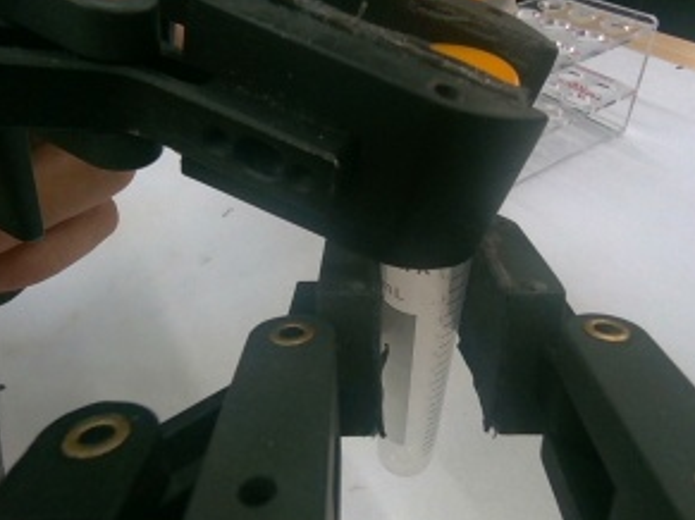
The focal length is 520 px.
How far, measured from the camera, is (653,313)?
0.732 feet

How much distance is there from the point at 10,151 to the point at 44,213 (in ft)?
0.142

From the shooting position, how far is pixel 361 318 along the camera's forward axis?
0.084m

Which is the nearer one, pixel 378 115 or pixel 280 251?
pixel 378 115

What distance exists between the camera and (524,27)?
0.067 metres

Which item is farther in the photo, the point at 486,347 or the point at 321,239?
the point at 321,239

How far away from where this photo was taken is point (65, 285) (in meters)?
0.278

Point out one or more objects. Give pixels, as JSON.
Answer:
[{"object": "clear tube", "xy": [421, 356]}]

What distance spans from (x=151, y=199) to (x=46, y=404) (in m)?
0.143

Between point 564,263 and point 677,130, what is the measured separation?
161 mm

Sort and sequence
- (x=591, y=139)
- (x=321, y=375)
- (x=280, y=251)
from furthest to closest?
(x=591, y=139) → (x=280, y=251) → (x=321, y=375)

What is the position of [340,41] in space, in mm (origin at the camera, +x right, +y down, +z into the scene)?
(-1, -21, 49)

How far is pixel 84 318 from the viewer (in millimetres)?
259

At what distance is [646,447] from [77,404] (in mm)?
225

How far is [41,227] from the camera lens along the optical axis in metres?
0.082

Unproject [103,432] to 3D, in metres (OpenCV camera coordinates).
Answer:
(-0.031, 0.022, 0.068)

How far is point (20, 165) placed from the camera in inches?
2.84

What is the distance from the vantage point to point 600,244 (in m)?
0.258
